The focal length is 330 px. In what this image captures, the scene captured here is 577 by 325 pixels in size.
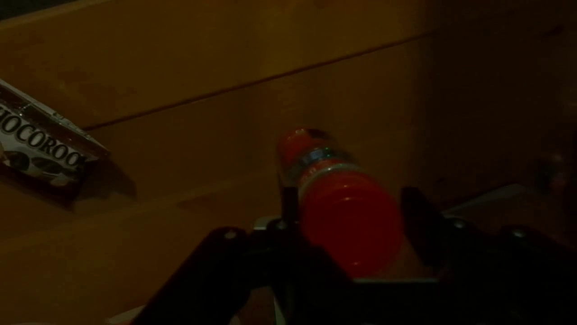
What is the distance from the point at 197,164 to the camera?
0.922 feet

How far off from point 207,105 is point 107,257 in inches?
6.62

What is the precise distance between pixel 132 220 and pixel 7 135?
111 mm

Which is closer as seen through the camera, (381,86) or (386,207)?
(386,207)

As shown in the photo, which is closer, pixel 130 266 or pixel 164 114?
pixel 164 114

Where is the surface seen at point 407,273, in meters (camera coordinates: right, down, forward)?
(0.121, 0.114, 0.343)

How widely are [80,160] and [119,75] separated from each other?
70 millimetres

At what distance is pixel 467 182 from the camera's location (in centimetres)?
31.7

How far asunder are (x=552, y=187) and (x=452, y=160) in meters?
0.114

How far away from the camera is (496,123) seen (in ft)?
0.986

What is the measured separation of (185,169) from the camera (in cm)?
28.1

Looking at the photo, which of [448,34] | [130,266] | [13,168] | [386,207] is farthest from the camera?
[130,266]

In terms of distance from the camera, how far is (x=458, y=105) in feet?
0.954

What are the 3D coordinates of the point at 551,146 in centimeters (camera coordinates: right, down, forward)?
(24.7, -1.6, 31.4)

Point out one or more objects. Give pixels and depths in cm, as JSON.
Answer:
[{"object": "wrapper", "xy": [42, 148], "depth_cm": 22.4}, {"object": "lid", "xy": [351, 226], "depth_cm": 15.2}]

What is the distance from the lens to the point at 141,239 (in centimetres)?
29.8

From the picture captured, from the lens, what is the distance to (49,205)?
0.277 m

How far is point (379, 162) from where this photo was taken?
300 millimetres
